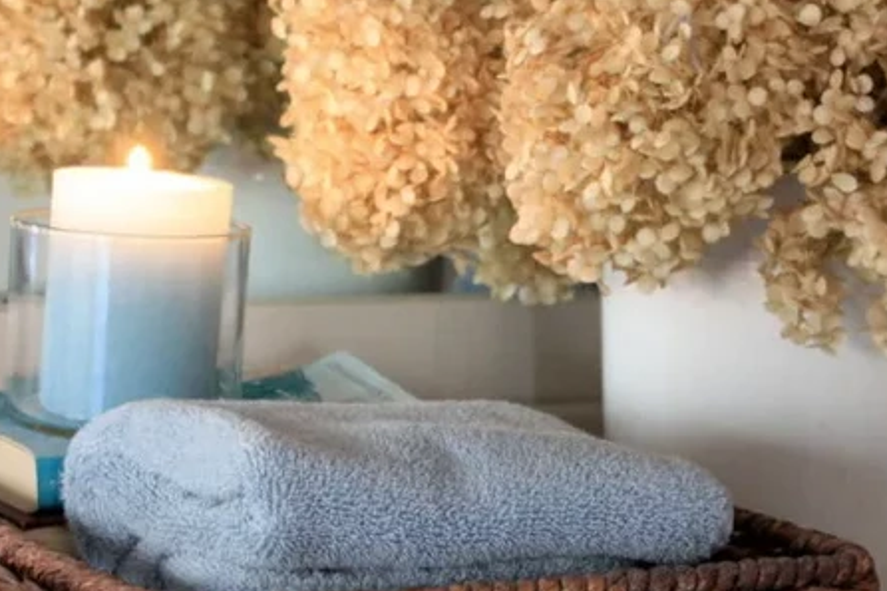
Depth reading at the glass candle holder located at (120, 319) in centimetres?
Depth: 125 cm.
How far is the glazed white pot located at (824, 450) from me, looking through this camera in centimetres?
Estimated at 126 cm.
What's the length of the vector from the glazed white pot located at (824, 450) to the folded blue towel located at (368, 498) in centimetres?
roughly 28 cm
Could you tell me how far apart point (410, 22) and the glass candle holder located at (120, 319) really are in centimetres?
About 18 cm.
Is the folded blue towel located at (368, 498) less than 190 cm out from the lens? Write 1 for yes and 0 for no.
1
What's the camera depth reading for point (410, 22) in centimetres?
It's roughly 127 cm from the lens.
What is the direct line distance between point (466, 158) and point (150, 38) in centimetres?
Somewhere around 20 cm.
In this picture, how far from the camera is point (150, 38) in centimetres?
Point (150, 38) sits about 142 cm away.
